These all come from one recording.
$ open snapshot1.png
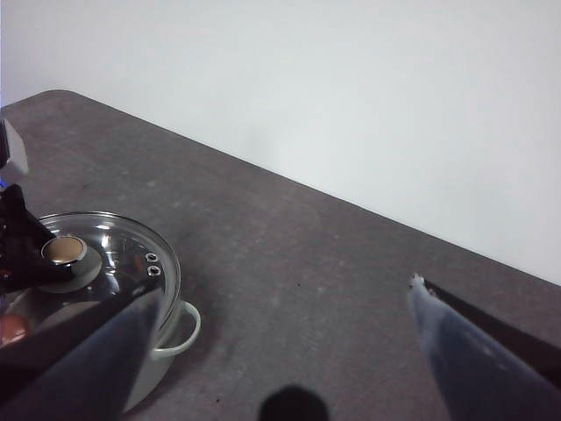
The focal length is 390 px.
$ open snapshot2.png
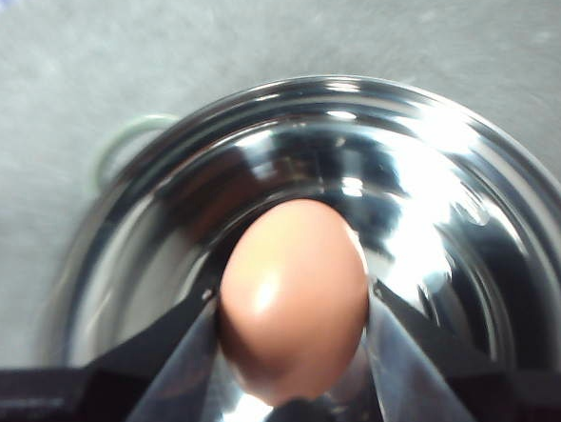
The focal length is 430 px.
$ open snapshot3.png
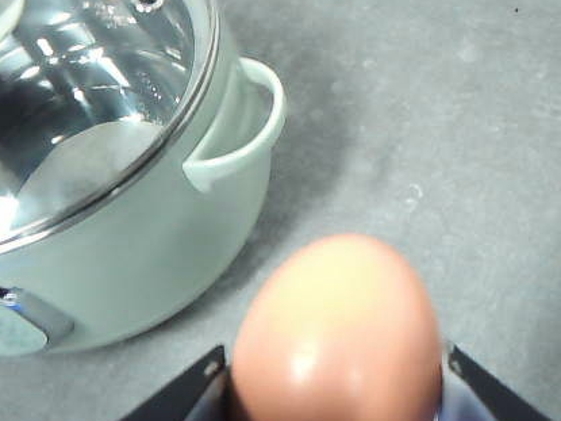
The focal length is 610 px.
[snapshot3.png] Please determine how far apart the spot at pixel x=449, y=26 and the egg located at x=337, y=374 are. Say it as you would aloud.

seventeen inches

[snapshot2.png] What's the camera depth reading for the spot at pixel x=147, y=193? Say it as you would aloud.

nine inches

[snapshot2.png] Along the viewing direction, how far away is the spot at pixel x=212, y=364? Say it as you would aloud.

five inches

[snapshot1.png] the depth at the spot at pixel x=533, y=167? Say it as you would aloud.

twenty-eight inches

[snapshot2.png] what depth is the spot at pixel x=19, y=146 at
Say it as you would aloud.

seventeen inches

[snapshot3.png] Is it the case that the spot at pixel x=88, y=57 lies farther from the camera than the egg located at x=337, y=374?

yes

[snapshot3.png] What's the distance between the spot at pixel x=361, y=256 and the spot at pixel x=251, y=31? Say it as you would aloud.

seventeen inches

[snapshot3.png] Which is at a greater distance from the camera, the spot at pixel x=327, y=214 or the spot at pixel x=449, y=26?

the spot at pixel x=449, y=26

